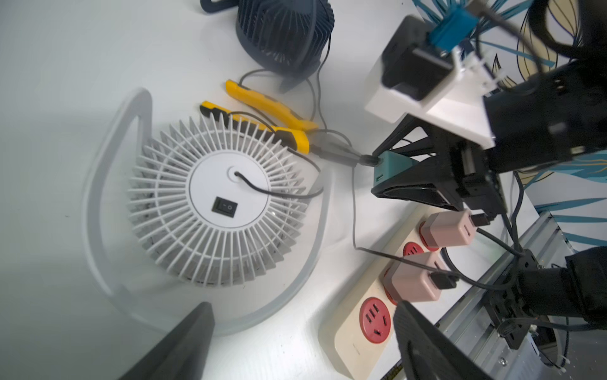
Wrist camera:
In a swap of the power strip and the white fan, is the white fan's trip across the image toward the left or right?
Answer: right
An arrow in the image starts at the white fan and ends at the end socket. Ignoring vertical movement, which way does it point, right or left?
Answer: right
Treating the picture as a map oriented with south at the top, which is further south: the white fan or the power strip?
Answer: the white fan
